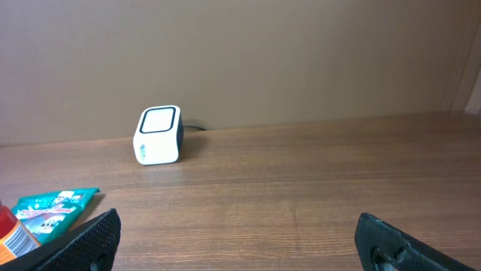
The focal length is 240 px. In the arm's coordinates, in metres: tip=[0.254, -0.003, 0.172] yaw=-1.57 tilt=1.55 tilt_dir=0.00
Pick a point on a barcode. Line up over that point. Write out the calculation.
Barcode: pixel (20, 244)
Where the gripper would land: below the picture
Gap right in the picture ≈ -0.199 m
Gap up in the picture ≈ 0.077 m
Picture right, in the arm's axes = (cos(yaw), sin(yaw)) = (cos(-1.57), sin(-1.57)) = (0.001, -1.000)
Picture up, in the arm's axes = (-sin(yaw), cos(yaw)) = (1.000, 0.001)
Move = gap right × picture right + gap up × picture up = -0.199 × (0.001, -1.000) + 0.077 × (1.000, 0.001) = (0.077, 0.199) m
Target = tip + move = (0.254, -0.003) + (0.077, 0.199) = (0.331, 0.196) m
Distance to move = √(0.077² + 0.199²) = 0.213 m
Lined up before moving (within 0.02 m)? 0.213 ≥ 0.02, so no
